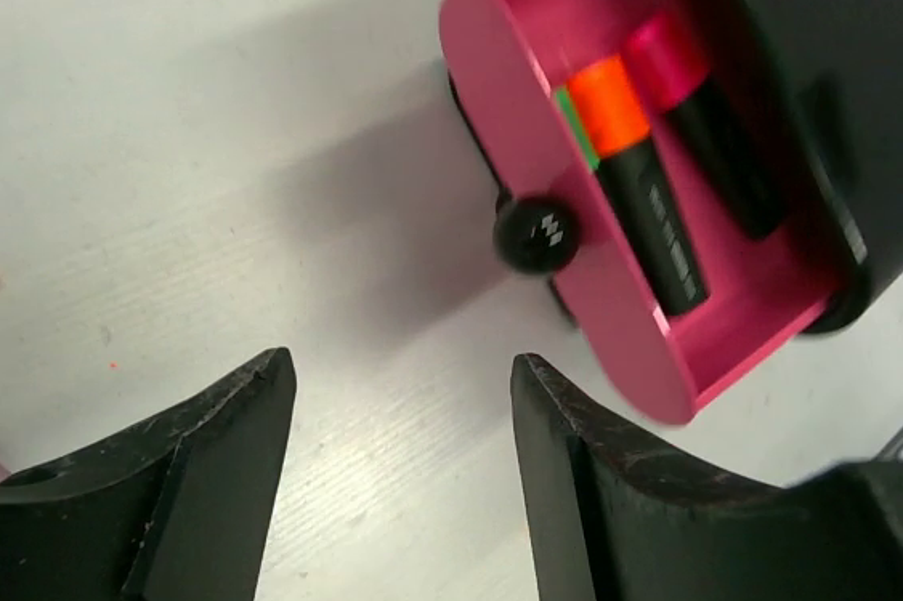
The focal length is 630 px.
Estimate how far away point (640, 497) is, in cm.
6.4
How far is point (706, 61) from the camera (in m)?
0.255
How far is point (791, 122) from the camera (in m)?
0.225
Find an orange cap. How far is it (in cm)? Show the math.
Location: (607, 104)
Edges: (590, 67), (626, 147)
Span in pixels = √((626 − 590)² + (147 − 67)²) = 88 px
Actual span ≈ 3.3 cm
Distance from the camera = focal length × actual span / span in pixels = 630 × 3.3 / 88 = 23.6 cm
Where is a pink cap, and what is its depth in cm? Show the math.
Location: (664, 58)
Edges: (641, 27), (689, 93)
Span in pixels = √((689 − 641)² + (93 − 27)²) = 82 px
Actual span ≈ 3.3 cm
Distance from the camera = focal length × actual span / span in pixels = 630 × 3.3 / 82 = 25.4 cm
